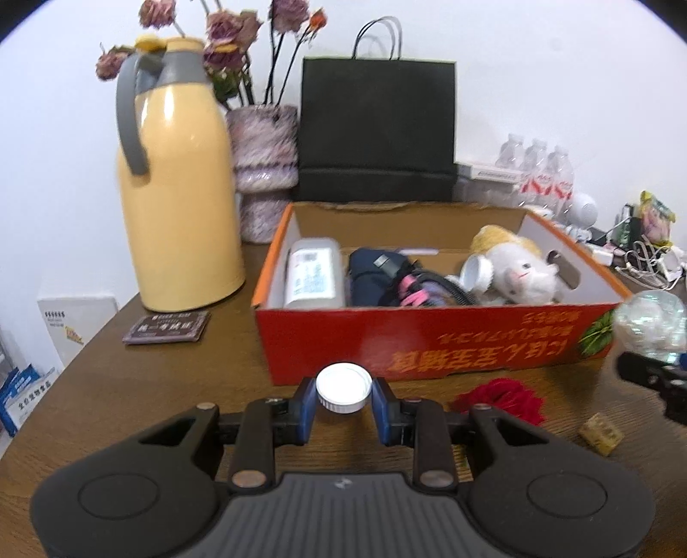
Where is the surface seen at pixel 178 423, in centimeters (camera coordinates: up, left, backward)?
(-3.4, 5.0, -8.3)

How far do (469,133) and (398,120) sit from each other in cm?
19.8

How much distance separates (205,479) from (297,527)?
0.078 feet

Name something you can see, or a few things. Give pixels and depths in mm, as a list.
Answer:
- dark pouch (373,278): 284 mm
- small gold cube (600,432): 156 mm
- white round cap (343,388): 158 mm
- plush toy (515,272): 254 mm
- yellow thermos jug (175,206): 275 mm
- black paper bag (378,128): 446 mm

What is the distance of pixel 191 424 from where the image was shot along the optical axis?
0.09 metres

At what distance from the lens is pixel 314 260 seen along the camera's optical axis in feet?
0.78

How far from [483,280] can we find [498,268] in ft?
0.06

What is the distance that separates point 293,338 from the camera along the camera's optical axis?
0.657ft

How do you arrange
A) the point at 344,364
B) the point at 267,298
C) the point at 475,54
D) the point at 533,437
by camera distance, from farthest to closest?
the point at 475,54 → the point at 267,298 → the point at 344,364 → the point at 533,437

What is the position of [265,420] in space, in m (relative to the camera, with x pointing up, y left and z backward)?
(-0.032, 0.023, -0.088)

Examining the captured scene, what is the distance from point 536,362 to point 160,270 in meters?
0.38

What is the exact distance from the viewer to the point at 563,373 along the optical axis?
22.8 cm

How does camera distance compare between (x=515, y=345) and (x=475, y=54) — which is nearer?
(x=515, y=345)

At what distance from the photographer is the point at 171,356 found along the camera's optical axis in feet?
0.85

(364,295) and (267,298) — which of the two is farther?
(364,295)

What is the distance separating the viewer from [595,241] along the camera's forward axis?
565 mm

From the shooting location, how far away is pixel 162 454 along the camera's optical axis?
62mm

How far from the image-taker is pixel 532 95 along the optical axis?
47.2cm
